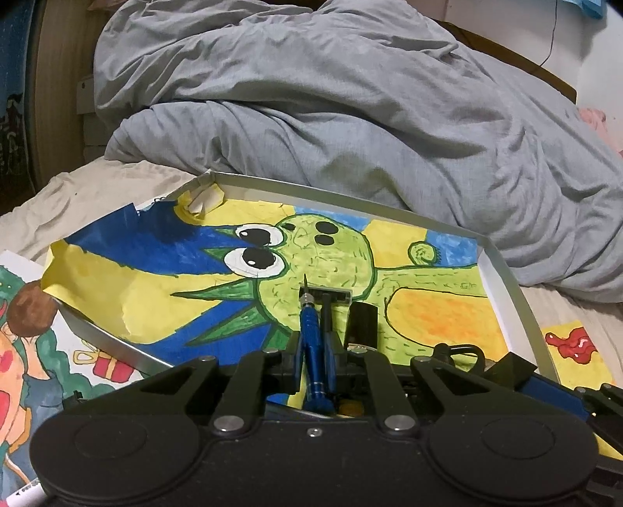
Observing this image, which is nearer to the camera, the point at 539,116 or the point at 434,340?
the point at 434,340

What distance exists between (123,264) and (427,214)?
31.0 centimetres

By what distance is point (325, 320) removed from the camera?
191 mm

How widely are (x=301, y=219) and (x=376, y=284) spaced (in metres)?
0.117

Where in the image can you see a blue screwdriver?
(312,335)

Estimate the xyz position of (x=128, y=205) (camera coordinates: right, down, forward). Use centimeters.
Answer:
(-16.3, -5.4, 21.0)

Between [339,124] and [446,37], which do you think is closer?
[339,124]

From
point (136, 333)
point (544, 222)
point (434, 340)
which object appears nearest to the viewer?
point (136, 333)

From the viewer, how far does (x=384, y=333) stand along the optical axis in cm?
20.6

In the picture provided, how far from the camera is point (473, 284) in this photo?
0.273m

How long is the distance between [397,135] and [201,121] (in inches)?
11.12

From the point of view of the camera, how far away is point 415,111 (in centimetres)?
31.0

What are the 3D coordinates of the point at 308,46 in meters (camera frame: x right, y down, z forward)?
(-0.010, -0.310, 0.321)

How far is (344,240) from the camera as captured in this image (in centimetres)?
30.0

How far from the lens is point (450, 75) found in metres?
0.328

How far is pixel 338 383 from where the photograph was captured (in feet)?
0.320

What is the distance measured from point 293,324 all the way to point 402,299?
0.099m

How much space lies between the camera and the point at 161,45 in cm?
38.8

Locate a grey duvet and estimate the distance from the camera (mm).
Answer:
(351, 117), 330 mm
